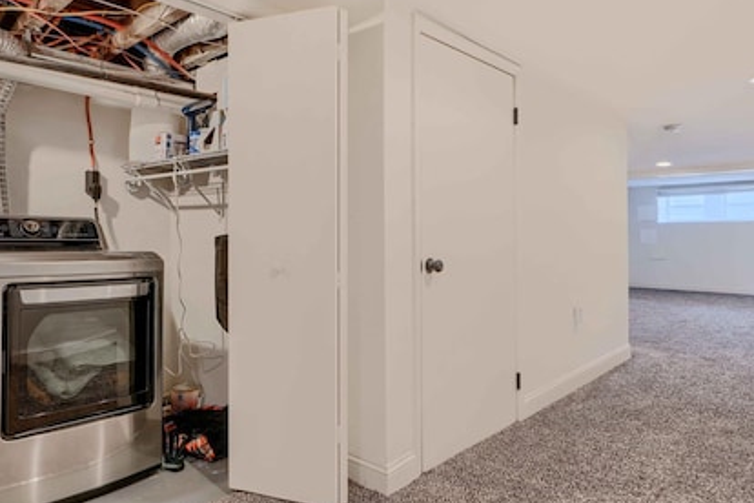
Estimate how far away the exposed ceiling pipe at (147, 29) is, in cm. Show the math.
Endpoints: (112, 52), (179, 9)
Actual size: about 39.5 cm
Size in pixels = sqrt((179 - 112)^2 + (52 - 9)^2) = 80 px
Focal length: about 500 px
Depth = focal length * actual size / size in pixels = 500 * 39.5 / 80 = 246.9 cm
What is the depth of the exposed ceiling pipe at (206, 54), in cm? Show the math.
Endpoints: (180, 63), (227, 44)
Actual size: about 30.1 cm
Size in pixels = sqrt((227 - 180)^2 + (63 - 44)^2) = 51 px
Depth = focal length * actual size / size in pixels = 500 * 30.1 / 51 = 295.1 cm
